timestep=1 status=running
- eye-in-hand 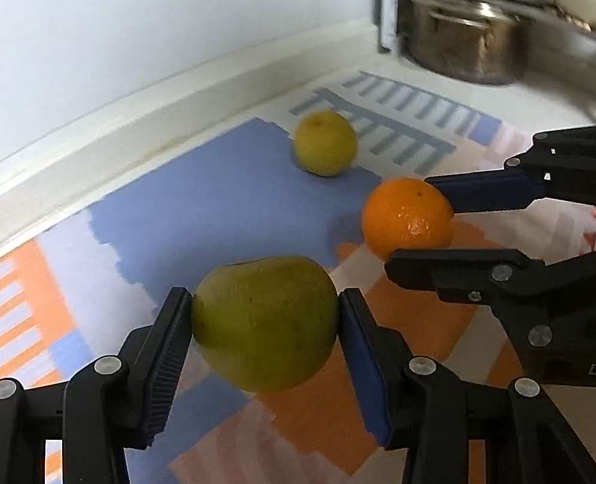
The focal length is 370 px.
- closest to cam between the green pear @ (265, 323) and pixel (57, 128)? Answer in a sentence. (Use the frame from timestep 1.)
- Weighing the green pear @ (265, 323) against pixel (57, 128) for camera distance, the nearer is the green pear @ (265, 323).
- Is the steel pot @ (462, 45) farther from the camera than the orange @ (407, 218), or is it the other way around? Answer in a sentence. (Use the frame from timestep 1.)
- Comparing the orange @ (407, 218) and the steel pot @ (462, 45), the more distant object is the steel pot.
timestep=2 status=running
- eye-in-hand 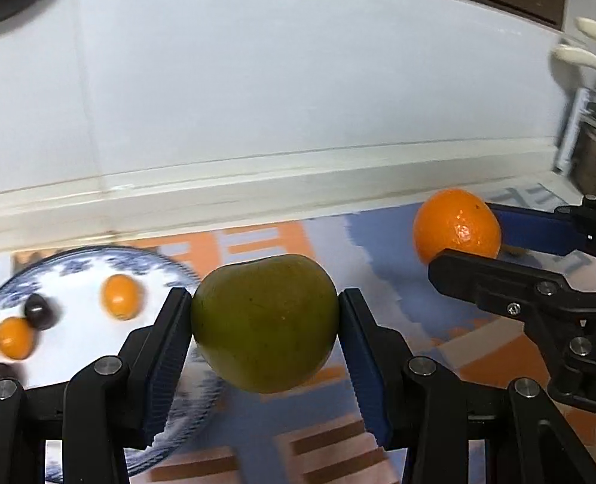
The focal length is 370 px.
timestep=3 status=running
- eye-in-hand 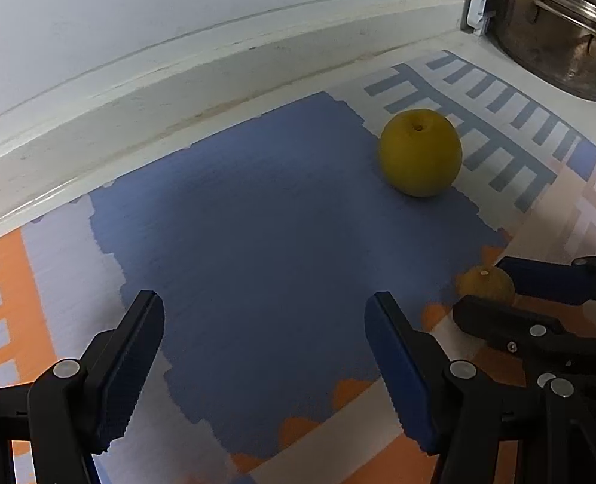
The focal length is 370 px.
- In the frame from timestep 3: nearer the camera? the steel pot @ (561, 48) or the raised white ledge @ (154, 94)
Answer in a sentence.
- The nearer to the camera, of the steel pot @ (561, 48) and the raised white ledge @ (154, 94), is the raised white ledge.
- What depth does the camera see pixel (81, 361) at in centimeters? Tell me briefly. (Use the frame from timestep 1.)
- Pixel (81, 361) lies at roughly 17.6 cm from the camera.
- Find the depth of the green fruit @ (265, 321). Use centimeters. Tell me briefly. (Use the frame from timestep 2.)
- The green fruit @ (265, 321) sits 10.5 cm from the camera.
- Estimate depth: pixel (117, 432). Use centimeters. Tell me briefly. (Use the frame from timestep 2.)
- Pixel (117, 432) appears at a camera distance of 6.5 cm.
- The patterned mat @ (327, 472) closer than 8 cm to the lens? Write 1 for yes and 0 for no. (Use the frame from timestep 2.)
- 0
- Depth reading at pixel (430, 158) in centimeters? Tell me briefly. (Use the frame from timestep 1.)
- Along the camera's viewing axis, pixel (430, 158) is 30.3 cm out.
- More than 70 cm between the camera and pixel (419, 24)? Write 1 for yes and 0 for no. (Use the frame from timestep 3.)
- 0
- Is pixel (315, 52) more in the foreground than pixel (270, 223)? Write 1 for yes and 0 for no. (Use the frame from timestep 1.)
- 0
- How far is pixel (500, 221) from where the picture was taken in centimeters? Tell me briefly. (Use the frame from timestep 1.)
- The camera is separated from pixel (500, 221) by 24.7 cm.
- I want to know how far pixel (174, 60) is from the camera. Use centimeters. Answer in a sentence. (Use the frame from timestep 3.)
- Seen from the camera, pixel (174, 60) lies at a depth of 21.4 cm.
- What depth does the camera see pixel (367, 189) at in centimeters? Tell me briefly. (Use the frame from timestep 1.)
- The photo places pixel (367, 189) at a depth of 27.6 cm.
